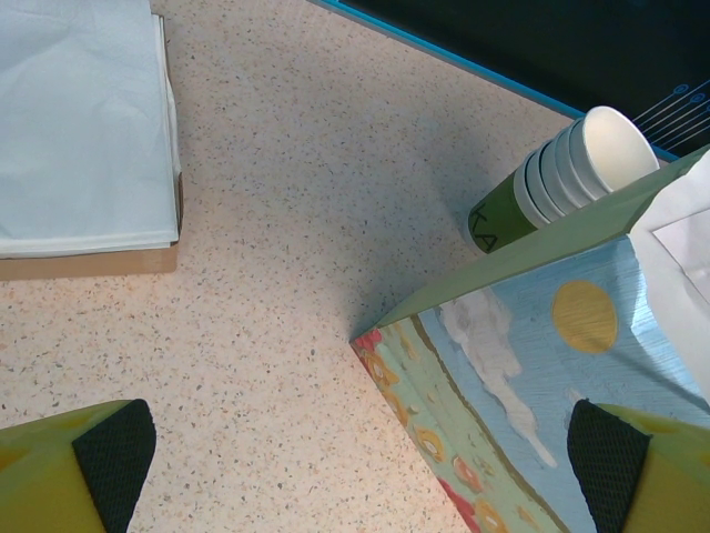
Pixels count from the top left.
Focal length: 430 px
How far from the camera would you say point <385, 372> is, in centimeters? approx. 35.8 centimeters
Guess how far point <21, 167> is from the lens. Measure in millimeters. approx. 273 millimeters
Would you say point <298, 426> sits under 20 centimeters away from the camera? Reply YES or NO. NO
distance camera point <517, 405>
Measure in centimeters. approx. 22.8 centimeters
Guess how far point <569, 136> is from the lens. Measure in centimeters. approx. 34.8 centimeters
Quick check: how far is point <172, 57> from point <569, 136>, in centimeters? approx. 36.7 centimeters
